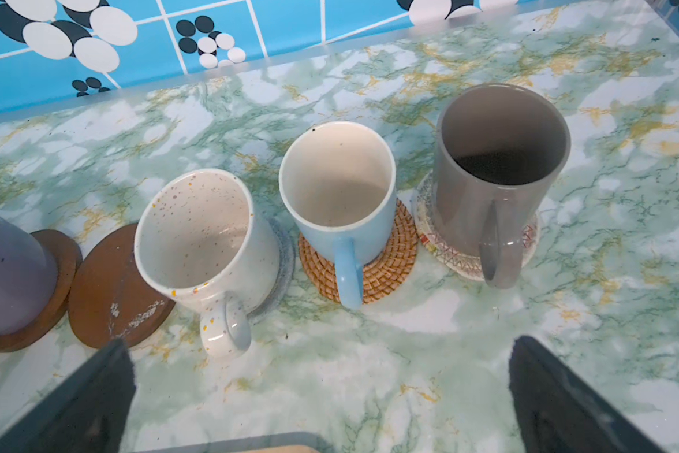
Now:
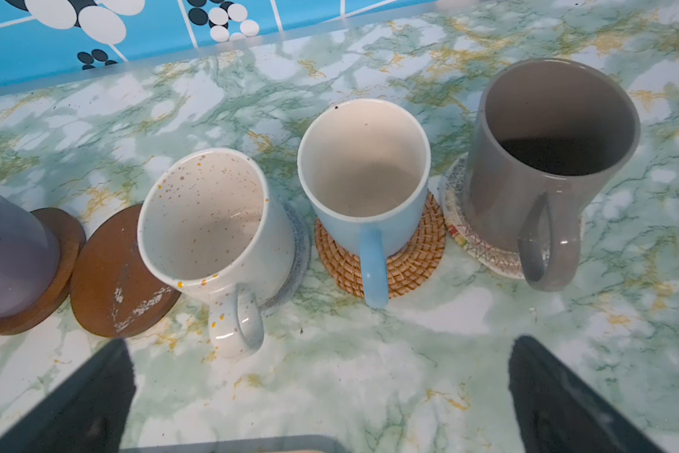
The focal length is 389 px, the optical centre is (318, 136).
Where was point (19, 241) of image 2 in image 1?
[20, 261]
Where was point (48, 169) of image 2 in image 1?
[44, 193]
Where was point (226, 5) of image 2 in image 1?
[214, 34]
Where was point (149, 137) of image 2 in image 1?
[142, 160]
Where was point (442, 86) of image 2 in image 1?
[414, 107]
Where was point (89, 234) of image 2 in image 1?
[86, 253]
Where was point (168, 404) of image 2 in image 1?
[162, 410]
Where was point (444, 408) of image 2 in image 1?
[416, 401]
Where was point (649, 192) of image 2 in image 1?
[597, 199]
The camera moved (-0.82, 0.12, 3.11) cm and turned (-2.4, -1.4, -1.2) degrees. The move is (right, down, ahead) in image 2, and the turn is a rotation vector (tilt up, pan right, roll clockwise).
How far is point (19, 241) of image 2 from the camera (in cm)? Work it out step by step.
Same point in image 1: (20, 261)
Lens distortion: small, but non-square pixels can throw off triangulation
Depth ~ 31.5 cm
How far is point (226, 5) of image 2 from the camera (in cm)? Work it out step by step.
Same point in image 1: (214, 34)
Lens distortion: small, but non-square pixels can throw off triangulation
Depth ~ 48.6 cm
